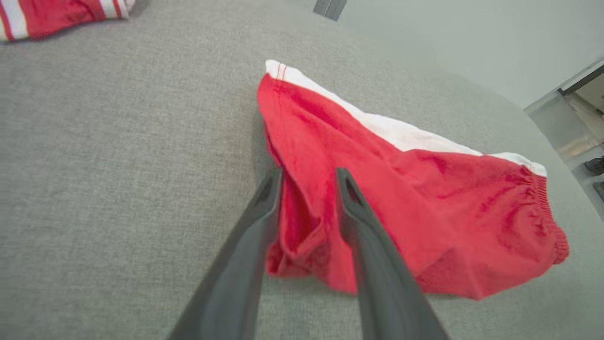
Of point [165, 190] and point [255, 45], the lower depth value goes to point [165, 190].
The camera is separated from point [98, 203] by 12.1cm.
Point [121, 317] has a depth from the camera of 10.6cm.
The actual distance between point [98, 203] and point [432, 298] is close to 23.4cm.
